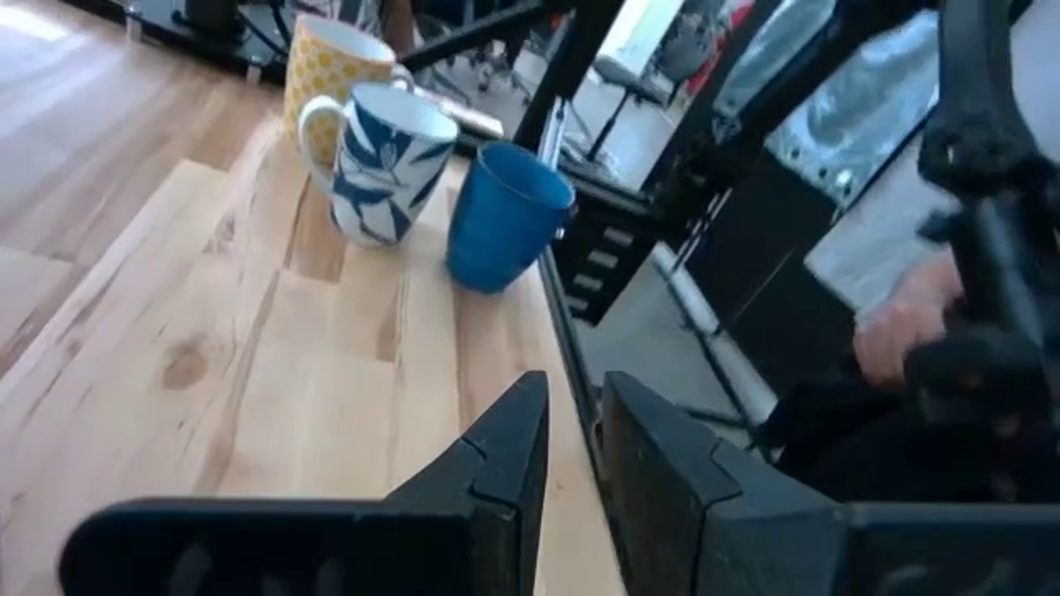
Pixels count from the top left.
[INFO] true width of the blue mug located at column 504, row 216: 8.0 centimetres
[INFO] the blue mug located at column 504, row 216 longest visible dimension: 12.6 centimetres
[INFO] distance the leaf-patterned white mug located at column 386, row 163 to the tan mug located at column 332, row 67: 12.9 centimetres
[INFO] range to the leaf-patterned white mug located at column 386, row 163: 38.7 centimetres
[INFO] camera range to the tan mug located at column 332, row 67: 44.6 centimetres
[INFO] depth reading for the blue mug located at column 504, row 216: 40.9 centimetres
